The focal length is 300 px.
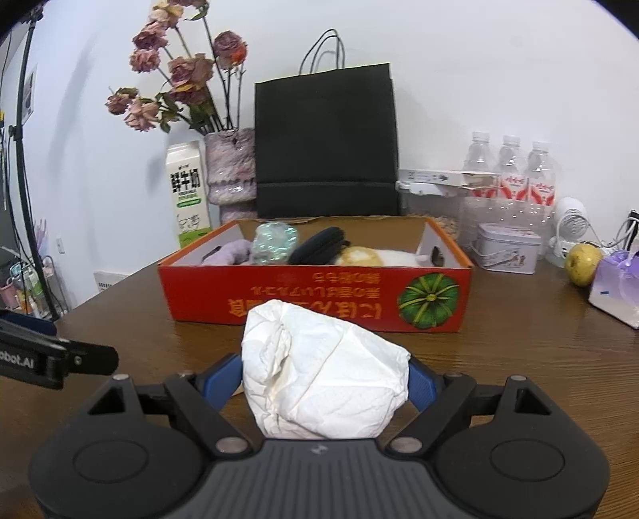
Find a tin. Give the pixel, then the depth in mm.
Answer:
(507,248), 393 mm

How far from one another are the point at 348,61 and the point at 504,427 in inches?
24.92

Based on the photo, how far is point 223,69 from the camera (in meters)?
0.384

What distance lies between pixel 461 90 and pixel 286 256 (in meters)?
0.460

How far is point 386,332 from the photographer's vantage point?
0.286 meters

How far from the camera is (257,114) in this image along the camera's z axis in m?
0.461

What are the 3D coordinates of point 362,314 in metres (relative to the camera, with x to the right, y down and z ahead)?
(0.040, 0.025, 0.280)

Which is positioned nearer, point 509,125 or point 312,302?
point 312,302

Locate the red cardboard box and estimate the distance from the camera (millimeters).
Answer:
(312,296), 278 millimeters

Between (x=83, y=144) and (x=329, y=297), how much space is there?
47.22 inches

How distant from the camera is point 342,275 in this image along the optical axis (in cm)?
26.3

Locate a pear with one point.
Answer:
(583,260)

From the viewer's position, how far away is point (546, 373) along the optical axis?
0.201 meters

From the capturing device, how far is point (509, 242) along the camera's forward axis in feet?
1.279

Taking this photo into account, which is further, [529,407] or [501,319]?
[501,319]

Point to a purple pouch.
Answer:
(617,288)

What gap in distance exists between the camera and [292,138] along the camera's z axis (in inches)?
18.20

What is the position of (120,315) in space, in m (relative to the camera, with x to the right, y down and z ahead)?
(-0.280, 0.038, 0.347)

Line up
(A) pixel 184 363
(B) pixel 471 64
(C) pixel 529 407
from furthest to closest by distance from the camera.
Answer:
(B) pixel 471 64
(A) pixel 184 363
(C) pixel 529 407

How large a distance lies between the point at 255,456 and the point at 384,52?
0.637 metres

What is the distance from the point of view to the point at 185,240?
55.9cm
